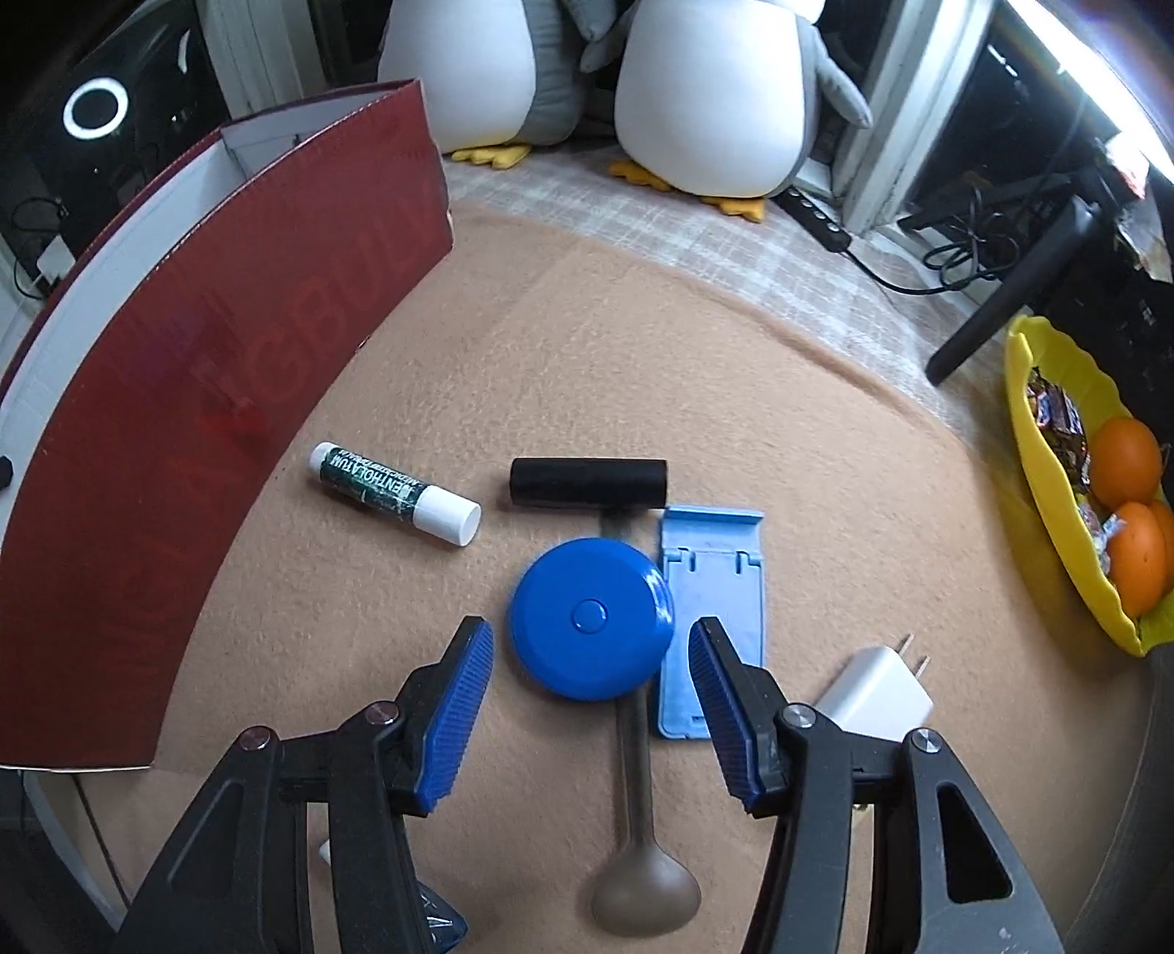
Question: If this photo were rotated a quarter turn anticlockwise, which part would the white charger @ (878, 700) end up in, bottom or top?
[a] bottom [b] top
Answer: b

Question: Once the picture is given a quarter turn to the right, is the black roller @ (540, 481) positioned lower or higher than the white charger @ (878, 700)?
[a] lower [b] higher
Answer: b

